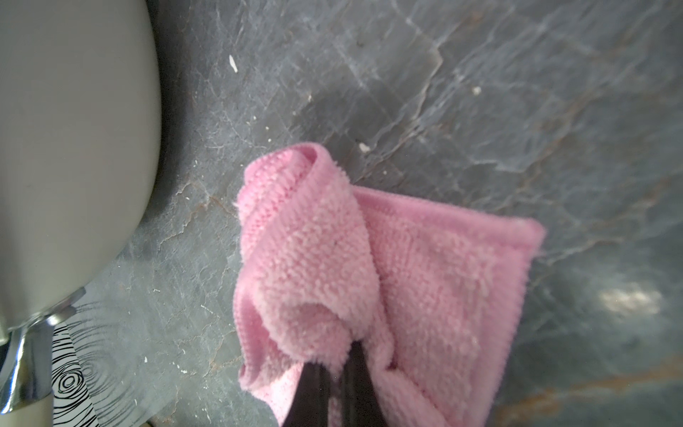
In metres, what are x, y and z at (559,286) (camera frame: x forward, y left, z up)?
(0.066, -0.062, -0.019)

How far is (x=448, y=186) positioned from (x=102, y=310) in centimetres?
47.8

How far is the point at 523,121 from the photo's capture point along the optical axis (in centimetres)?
6.4

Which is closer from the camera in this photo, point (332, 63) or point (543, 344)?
point (543, 344)

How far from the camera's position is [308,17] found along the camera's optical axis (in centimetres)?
9.3

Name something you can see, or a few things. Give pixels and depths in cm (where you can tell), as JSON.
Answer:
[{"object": "table", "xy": [517, 111], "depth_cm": 6.4}, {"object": "cloth", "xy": [424, 276]}]

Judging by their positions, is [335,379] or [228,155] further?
[228,155]

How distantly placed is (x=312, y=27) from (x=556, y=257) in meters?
0.108

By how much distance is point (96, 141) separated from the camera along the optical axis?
10.0 cm

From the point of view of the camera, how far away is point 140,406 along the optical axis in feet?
1.057

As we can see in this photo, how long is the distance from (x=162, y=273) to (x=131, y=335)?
0.506ft

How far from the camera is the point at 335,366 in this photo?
3.07 inches

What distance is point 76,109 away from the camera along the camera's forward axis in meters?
0.090

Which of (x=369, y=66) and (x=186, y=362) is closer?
(x=369, y=66)

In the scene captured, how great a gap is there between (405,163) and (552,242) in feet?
0.150

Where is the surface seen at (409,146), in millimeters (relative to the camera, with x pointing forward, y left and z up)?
(81, -25, 21)

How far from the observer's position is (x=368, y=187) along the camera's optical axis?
0.091m
